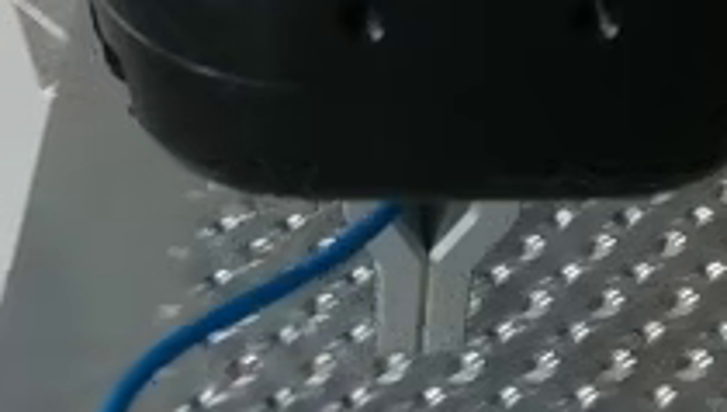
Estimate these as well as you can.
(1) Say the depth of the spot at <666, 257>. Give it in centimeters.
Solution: 30 centimeters.
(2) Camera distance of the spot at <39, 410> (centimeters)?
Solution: 28 centimeters.
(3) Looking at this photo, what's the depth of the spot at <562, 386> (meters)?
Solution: 0.28 meters.
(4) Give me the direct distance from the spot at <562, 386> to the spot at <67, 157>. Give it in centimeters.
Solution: 17 centimeters.
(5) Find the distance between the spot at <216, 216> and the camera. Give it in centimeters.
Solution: 32 centimeters.
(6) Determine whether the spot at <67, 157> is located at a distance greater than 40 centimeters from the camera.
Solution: No.
